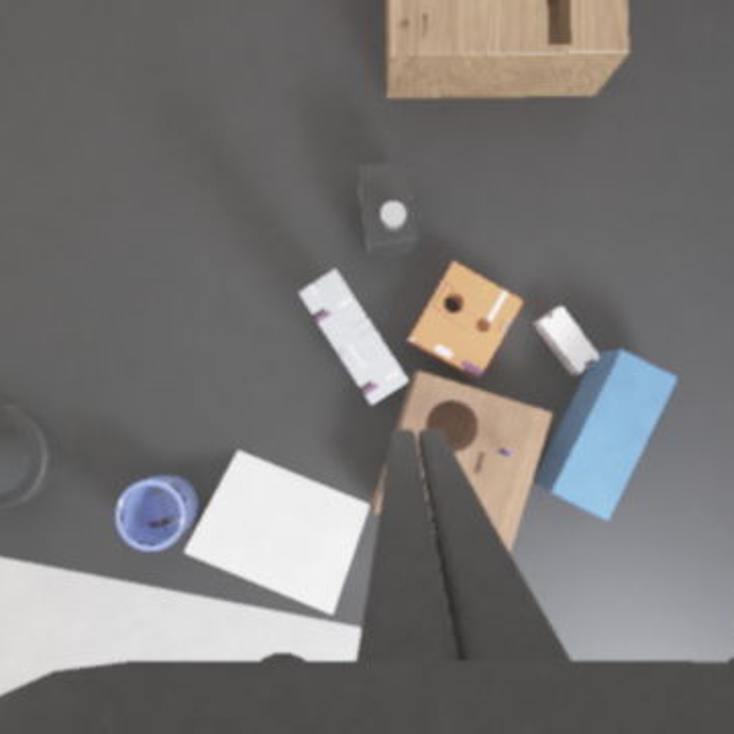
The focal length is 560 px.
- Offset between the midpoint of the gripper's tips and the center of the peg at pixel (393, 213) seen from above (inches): 6
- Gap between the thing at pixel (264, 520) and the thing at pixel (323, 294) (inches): 3
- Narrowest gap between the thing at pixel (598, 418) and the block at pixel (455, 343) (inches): 3
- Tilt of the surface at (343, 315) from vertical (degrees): 90
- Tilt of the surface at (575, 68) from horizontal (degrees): 90
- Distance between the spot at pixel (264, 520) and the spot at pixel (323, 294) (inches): 8
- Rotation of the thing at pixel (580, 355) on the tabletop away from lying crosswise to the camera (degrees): 54
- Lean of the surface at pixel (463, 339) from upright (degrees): 90
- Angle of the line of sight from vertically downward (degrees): 2
